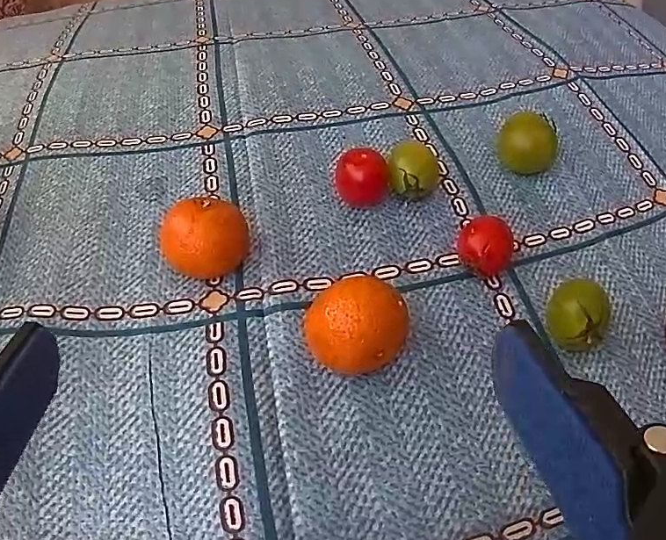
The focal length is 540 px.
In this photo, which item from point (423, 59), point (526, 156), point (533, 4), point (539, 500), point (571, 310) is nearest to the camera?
point (539, 500)

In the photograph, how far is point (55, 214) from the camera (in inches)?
10.35

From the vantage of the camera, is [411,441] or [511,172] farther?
[511,172]

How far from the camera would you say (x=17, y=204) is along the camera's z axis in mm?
267

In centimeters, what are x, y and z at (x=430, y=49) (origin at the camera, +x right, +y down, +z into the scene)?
(7.8, -16.6, 38.8)

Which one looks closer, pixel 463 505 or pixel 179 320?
pixel 463 505

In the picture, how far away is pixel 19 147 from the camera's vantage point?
29.9cm

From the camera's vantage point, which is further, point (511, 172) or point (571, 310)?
point (511, 172)

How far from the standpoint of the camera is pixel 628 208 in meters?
0.272

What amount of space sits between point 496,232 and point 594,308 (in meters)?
0.058

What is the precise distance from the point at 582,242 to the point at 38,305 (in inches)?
10.48

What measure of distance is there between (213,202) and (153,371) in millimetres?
79

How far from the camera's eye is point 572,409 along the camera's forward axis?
0.083 meters

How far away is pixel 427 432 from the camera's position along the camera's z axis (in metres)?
0.198

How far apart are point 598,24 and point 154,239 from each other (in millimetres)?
419

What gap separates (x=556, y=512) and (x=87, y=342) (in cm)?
20.0

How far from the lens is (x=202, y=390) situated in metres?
0.206

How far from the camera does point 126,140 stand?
0.309m

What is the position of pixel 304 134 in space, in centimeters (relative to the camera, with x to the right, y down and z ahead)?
(-1.7, -8.1, 31.8)

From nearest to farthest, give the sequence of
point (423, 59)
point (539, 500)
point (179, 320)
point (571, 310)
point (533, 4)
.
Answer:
point (539, 500) → point (571, 310) → point (179, 320) → point (423, 59) → point (533, 4)

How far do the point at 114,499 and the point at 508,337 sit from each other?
0.148 m

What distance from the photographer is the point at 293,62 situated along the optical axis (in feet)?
1.216

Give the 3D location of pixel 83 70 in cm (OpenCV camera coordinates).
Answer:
(-18.8, -14.8, 35.9)
